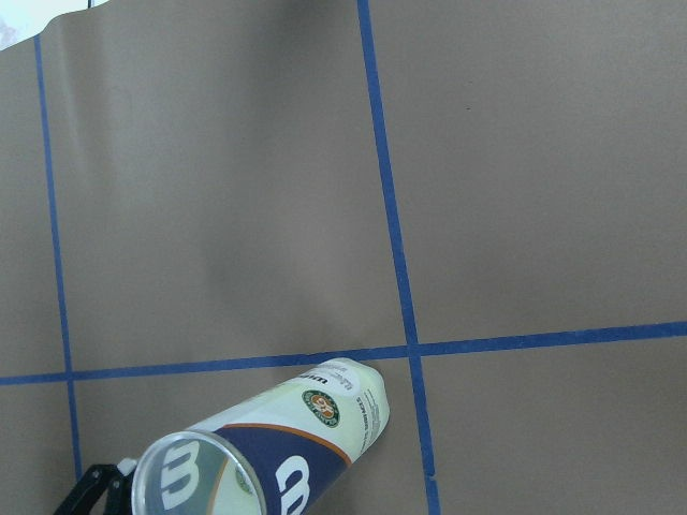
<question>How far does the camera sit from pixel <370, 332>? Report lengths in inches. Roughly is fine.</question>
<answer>16 inches.</answer>
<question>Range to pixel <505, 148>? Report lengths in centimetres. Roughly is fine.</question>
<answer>38 centimetres.</answer>
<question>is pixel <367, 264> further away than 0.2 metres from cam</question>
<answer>Yes.</answer>
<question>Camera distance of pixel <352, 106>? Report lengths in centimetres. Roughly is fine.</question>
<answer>43 centimetres.</answer>
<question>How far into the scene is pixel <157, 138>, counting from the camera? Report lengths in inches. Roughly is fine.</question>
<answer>20 inches.</answer>
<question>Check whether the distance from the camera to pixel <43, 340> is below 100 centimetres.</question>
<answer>Yes.</answer>
